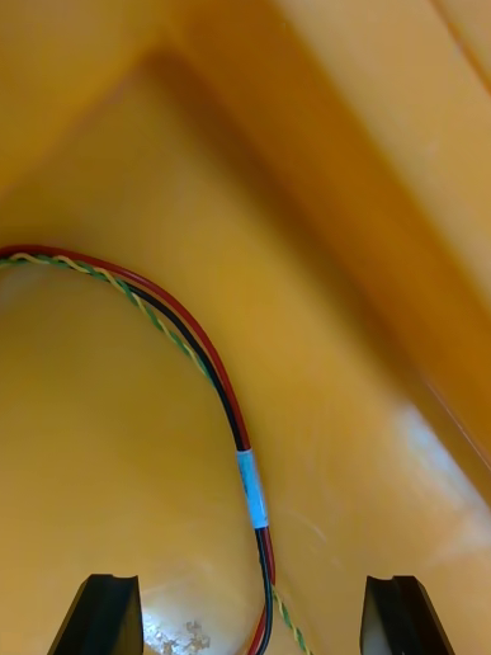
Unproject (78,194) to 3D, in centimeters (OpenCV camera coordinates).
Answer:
(-4.2, -3.3, 12.7)

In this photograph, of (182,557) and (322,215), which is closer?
(322,215)

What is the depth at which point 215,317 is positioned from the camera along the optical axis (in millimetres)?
131

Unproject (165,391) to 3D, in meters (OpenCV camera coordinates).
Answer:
(-0.021, 0.017, 0.134)

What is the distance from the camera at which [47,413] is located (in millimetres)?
135

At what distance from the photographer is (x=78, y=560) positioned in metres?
0.14

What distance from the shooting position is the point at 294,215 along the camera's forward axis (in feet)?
0.42

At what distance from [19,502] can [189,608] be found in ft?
0.19

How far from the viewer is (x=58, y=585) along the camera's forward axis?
143 millimetres

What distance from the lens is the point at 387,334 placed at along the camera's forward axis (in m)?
0.13

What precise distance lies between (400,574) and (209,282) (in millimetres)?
101

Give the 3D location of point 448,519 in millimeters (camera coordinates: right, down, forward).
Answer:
(59, 55, 141)

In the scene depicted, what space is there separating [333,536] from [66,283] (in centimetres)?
10.1

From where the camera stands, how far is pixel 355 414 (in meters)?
0.14

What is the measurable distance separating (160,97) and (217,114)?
14 mm

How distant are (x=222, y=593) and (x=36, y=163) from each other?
12.8cm

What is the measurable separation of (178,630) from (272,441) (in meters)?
0.07

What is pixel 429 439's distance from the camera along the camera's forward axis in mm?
137

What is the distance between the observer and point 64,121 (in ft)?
0.40

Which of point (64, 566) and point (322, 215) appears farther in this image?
point (64, 566)

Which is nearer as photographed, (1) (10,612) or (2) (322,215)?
(2) (322,215)
